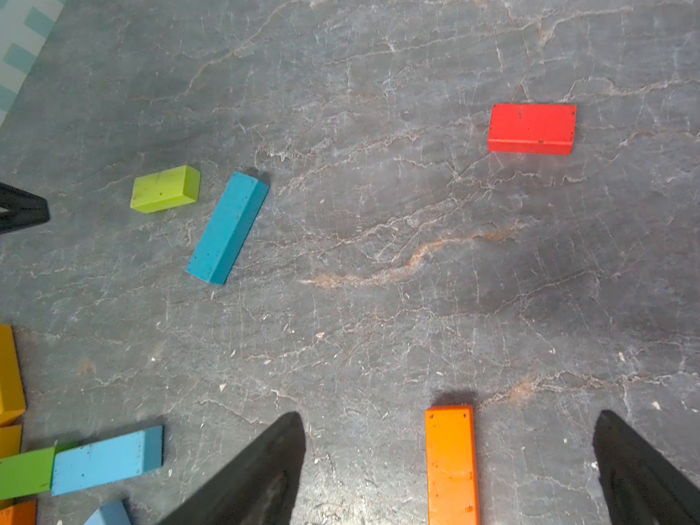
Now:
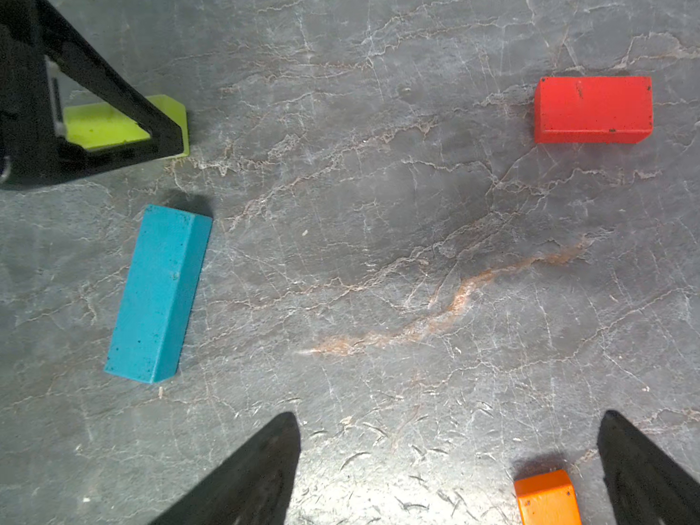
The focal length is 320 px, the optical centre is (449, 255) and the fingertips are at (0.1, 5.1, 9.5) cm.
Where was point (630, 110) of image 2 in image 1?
[556, 128]
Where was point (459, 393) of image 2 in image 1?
[401, 328]
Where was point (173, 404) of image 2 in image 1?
[217, 304]
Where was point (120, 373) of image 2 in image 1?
[192, 273]
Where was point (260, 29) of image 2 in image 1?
[324, 74]
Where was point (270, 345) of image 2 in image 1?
[283, 273]
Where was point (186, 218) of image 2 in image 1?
[253, 181]
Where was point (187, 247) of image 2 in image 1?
[249, 199]
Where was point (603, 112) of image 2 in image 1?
[536, 129]
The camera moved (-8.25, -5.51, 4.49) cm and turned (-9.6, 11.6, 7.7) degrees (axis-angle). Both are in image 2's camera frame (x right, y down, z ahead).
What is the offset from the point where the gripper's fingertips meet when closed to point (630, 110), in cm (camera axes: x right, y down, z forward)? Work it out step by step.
Same point in image 1: (556, 128)
Lens distortion: small
Without the rotation = (556, 128) rotated by (9.6, -11.6, -7.7) degrees = (472, 58)
Disparity in x = 472 - 630 = -158 px
Pixels from centre = 472 - 449 = 23 px
Depth = (focal length × move right - pixels from centre × move ahead) / disparity = (320 × (-8.25) - 23 × 4.49) / (-158) = (-2640 - 103.27) / (-158) = -2743.27 / (-158) = 17.4 cm
Right of the camera ≈ 9.9 cm
Down from the camera ≈ -7.3 cm
Offset = (right, down, depth) - fingertips = (9.9, -7.3, 17.4) - (0.1, 5.1, 9.5) = (9.8, -12.4, 7.9) cm
Between the fingers? no
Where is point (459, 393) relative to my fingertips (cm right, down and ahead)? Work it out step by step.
Same point in image 1: (401, 328)
Lens distortion: small
Without the rotation = (401, 328) rotated by (9.6, -11.6, -7.7) degrees = (341, 286)
Disparity in x = 341 - 459 = -118 px
Pixels from centre = 341 - 449 = -108 px
Depth = (focal length × move right - pixels from centre × move ahead) / disparity = (320 × (-8.25) - (-108) × 4.49) / (-118) = (-2640 - (-484.92)) / (-118) = -2155.08 / (-118) = 18.3 cm
Right of the camera ≈ 0.5 cm
Down from the camera ≈ 7.4 cm
Offset = (right, down, depth) - fingertips = (0.5, 7.4, 18.3) - (0.1, 5.1, 9.5) = (0.4, 2.3, 8.8) cm
Between the fingers? no
